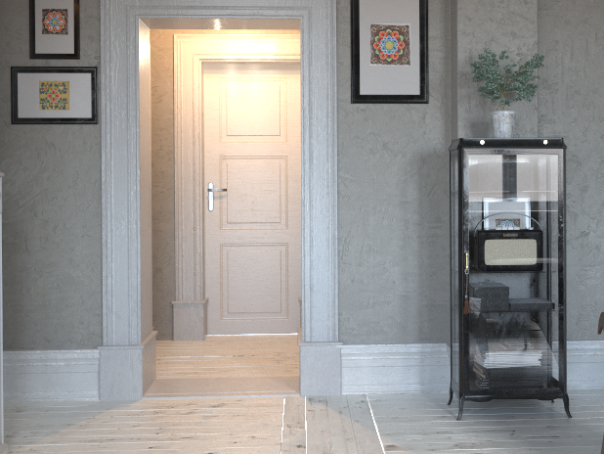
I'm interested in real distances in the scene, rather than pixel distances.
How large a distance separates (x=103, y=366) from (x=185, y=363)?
1.04m

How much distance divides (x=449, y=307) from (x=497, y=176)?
3.28 feet

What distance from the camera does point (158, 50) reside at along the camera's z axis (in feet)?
22.3

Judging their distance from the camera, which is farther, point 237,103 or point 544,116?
point 237,103

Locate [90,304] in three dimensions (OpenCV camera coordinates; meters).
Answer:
(-1.21, 0.44, 5.10)

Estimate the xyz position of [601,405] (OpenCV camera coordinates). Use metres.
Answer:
(1.65, 0.98, 4.73)

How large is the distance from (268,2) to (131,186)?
1323 mm

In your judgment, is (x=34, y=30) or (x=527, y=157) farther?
(x=34, y=30)

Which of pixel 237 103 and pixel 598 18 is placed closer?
pixel 598 18

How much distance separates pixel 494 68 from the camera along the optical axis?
444 cm

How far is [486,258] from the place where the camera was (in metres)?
4.47

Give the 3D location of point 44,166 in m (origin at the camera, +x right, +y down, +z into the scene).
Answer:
(-1.47, -0.35, 5.05)

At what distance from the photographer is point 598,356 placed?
16.7 feet

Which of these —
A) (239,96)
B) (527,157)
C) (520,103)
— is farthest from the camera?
(239,96)

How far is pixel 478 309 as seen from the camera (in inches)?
176

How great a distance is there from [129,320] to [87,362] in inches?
13.2

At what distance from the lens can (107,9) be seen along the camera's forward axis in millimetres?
4988

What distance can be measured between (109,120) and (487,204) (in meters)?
2.20

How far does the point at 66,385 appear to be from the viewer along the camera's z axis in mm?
5108

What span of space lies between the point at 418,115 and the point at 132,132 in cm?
166

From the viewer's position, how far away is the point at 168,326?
22.7 feet

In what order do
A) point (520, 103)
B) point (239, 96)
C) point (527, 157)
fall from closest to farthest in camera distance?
point (527, 157) < point (520, 103) < point (239, 96)

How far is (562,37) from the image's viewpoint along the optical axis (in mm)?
5019
